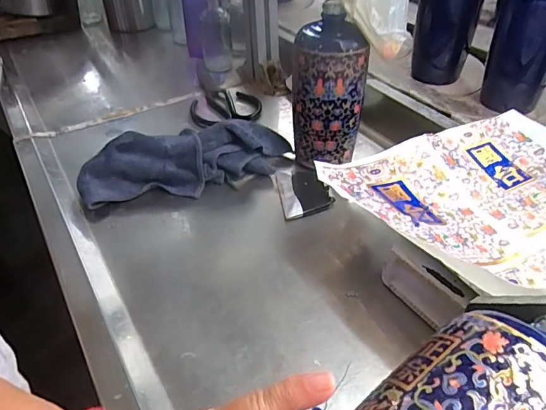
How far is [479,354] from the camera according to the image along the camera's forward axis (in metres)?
0.200

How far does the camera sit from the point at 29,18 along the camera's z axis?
0.913 meters

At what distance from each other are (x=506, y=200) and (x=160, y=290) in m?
0.350

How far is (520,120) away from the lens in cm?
51.7

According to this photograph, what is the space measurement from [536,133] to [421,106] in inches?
5.74

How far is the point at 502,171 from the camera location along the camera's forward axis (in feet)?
1.530

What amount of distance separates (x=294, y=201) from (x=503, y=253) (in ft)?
0.707

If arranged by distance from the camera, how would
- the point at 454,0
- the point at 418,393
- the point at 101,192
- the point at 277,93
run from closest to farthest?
1. the point at 418,393
2. the point at 101,192
3. the point at 454,0
4. the point at 277,93

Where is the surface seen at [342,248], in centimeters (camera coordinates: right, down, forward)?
(7.3, 4.6, 45.9)

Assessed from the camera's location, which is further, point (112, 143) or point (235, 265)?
point (112, 143)

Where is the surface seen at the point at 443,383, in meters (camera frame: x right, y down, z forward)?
(0.076, 0.080, 0.194)

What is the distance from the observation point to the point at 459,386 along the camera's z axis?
191 millimetres

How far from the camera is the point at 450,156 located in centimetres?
45.5

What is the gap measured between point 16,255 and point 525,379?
1532 millimetres

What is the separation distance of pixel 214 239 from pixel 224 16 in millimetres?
470

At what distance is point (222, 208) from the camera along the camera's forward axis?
50.3 cm

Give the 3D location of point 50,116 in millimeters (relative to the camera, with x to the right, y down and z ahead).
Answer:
(-403, -161, 789)

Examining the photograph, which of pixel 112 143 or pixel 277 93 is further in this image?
pixel 277 93

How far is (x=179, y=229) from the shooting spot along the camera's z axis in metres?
0.478

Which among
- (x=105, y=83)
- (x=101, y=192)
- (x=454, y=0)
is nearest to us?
(x=101, y=192)

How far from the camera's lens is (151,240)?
0.467 m

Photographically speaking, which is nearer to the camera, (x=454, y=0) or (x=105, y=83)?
(x=454, y=0)

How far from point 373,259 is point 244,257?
0.134 meters
